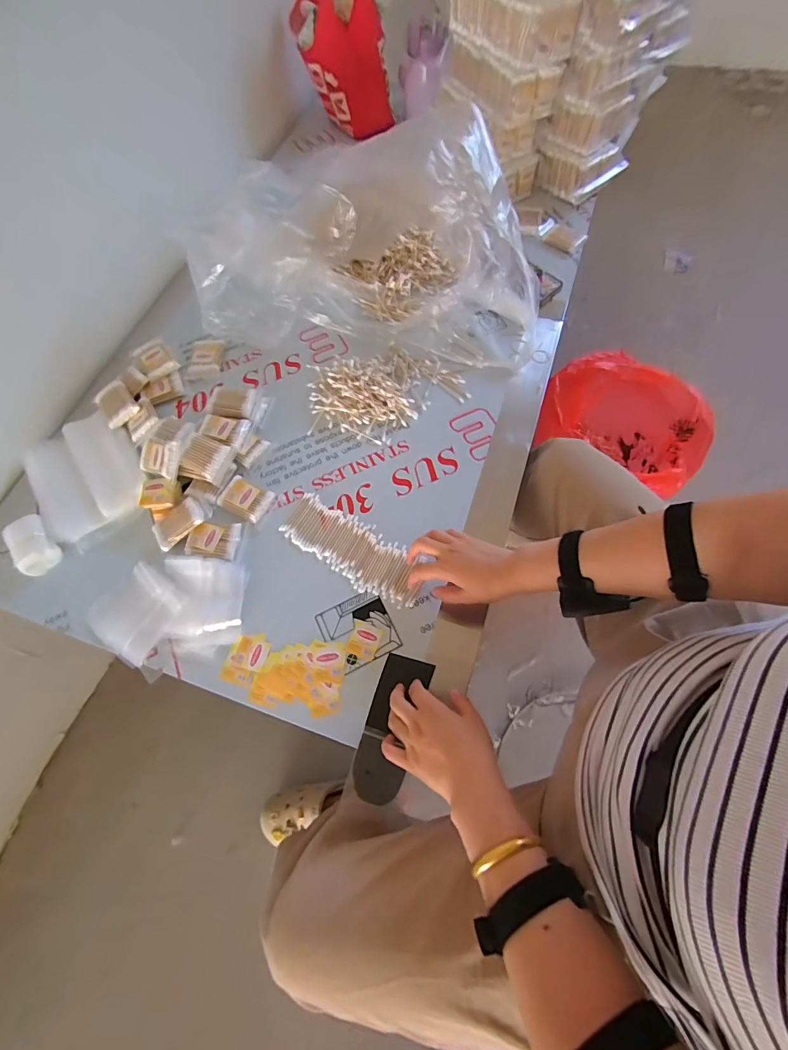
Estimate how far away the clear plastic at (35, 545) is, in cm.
65.2
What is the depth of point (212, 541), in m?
0.64
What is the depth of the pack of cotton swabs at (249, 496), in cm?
67.5
